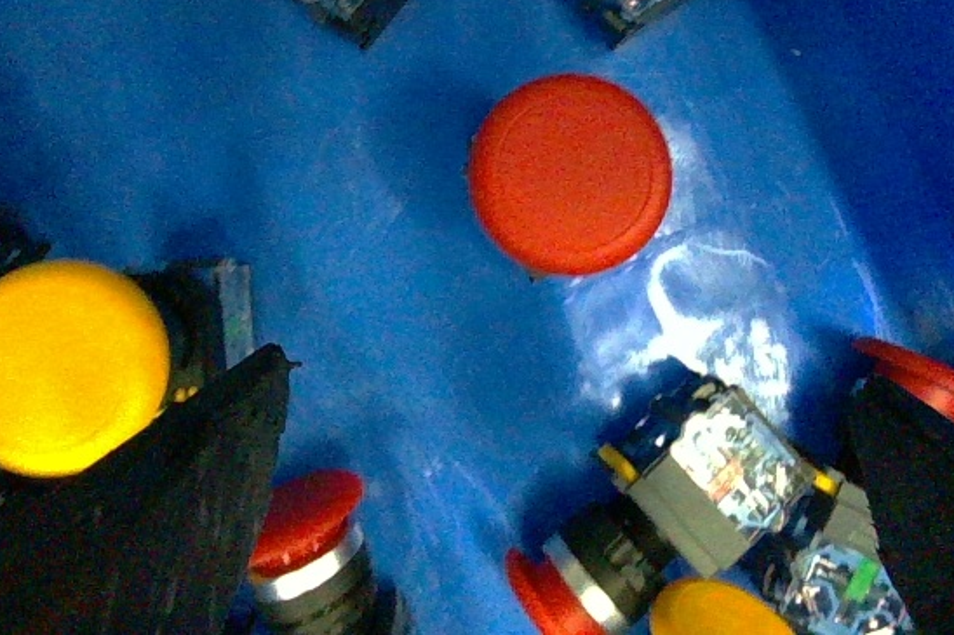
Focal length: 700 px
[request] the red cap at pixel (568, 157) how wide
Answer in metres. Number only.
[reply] 0.036
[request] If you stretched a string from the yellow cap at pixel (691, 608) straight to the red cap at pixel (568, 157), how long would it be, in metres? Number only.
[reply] 0.108
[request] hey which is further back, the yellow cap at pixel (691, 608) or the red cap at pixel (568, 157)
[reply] yellow cap
